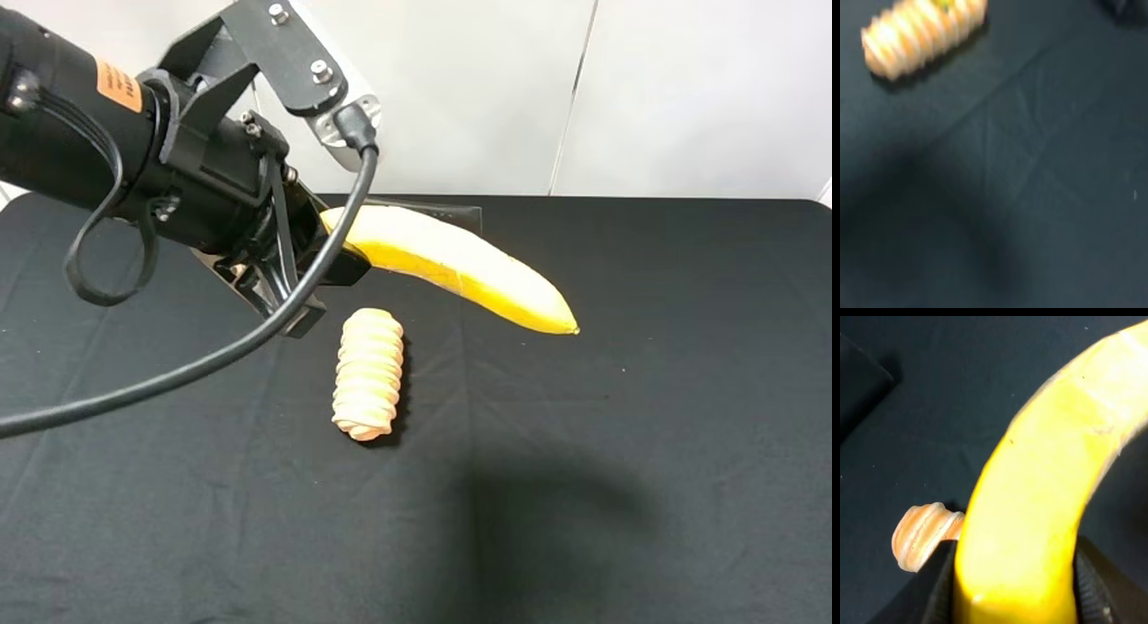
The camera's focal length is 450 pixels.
- Relative to the gripper, how far over to the left or right is the roll located at x=924, y=32, in m? Digits only. Count right as positive.
= -0.045
- After a 0.2 metres push forward along its pointing axis, is the end effector still shy of the roll located at x=924, y=32? Yes or no?
= Yes.
